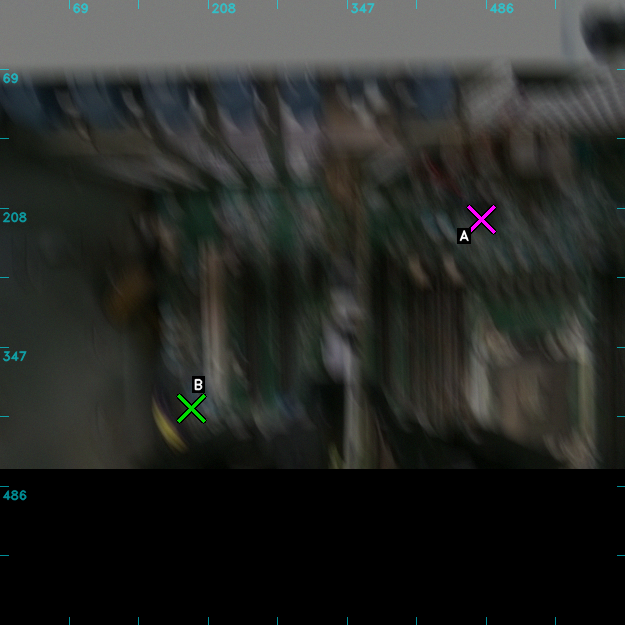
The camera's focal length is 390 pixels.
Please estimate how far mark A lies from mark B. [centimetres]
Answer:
approx. 21.4 cm
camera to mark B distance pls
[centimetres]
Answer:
approx. 23.3 cm
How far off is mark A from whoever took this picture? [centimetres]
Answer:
approx. 24.1 cm
